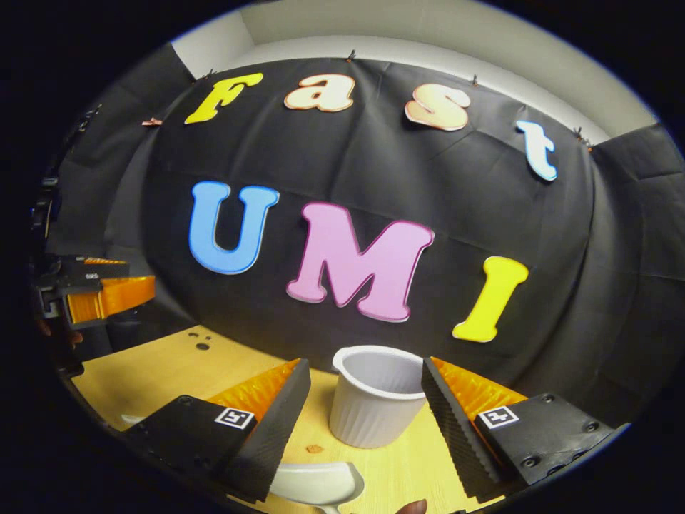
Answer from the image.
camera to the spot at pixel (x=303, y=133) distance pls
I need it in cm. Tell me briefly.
Roughly 55.4 cm.
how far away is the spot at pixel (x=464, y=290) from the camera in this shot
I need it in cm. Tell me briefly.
It's about 55.1 cm away.
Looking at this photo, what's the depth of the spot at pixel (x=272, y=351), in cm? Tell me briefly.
Close to 67.3 cm.
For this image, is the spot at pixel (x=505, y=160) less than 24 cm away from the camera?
No.
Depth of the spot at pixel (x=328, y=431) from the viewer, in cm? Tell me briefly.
37.5 cm.
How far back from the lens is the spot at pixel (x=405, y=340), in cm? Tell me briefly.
About 59.5 cm.
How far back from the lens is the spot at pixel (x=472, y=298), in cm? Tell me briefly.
Somewhere near 55.1 cm.
